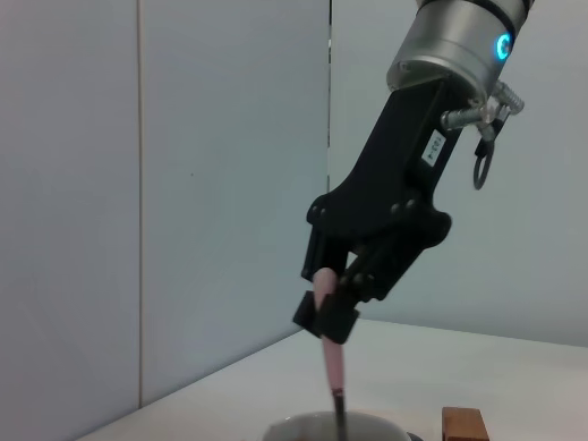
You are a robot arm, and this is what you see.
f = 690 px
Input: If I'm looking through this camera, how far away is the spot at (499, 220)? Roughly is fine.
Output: Roughly 0.93 metres from the viewpoint.
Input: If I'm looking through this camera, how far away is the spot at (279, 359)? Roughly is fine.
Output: Roughly 0.81 metres from the viewpoint.
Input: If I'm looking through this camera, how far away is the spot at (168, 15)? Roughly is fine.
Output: Roughly 0.66 metres from the viewpoint.
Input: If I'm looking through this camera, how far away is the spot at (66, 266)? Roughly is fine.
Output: Roughly 0.56 metres from the viewpoint.
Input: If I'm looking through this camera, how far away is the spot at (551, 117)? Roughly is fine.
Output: Roughly 0.89 metres from the viewpoint.
